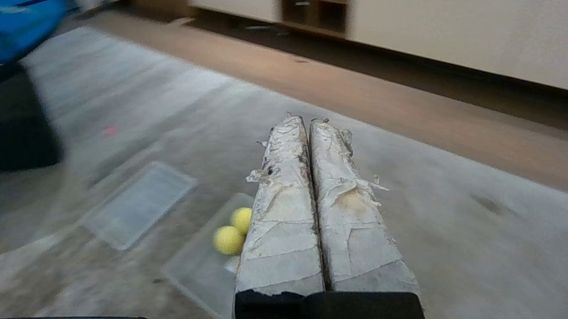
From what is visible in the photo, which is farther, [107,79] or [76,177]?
[107,79]

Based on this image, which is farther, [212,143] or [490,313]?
[212,143]

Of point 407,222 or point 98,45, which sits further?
point 98,45

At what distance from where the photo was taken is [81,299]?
763 mm

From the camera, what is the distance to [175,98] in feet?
4.452

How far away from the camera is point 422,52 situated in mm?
1311

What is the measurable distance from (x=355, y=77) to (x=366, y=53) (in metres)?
0.237

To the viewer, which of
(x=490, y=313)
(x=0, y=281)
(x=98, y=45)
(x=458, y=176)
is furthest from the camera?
(x=98, y=45)

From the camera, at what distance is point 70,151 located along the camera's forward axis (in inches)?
45.04

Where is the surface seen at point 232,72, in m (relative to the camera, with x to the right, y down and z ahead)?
(-0.233, -0.387, 1.505)

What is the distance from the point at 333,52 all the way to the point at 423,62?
399 millimetres

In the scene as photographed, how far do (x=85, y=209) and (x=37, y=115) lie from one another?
30.9cm

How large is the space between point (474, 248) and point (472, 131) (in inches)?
18.57

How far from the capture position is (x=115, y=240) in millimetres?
876

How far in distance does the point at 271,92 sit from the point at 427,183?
0.691 metres

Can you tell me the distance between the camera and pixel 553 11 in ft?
3.349

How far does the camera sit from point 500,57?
46.25 inches

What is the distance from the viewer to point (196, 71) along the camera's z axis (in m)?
1.528

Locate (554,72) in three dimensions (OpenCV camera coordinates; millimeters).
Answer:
(878, -282, 1115)

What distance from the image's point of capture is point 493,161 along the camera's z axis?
1050mm

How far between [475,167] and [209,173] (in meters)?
0.798

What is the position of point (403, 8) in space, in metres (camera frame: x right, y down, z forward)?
(0.434, -0.555, 1.245)

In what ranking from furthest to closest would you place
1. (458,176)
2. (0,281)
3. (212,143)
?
(212,143) → (458,176) → (0,281)
